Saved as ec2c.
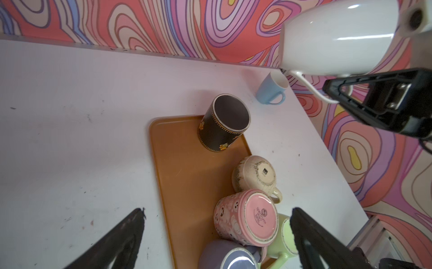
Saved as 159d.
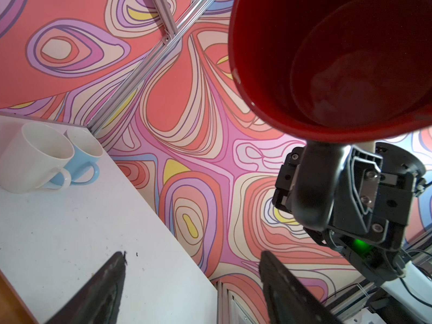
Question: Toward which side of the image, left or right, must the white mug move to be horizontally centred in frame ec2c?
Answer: Left

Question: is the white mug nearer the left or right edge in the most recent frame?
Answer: Left

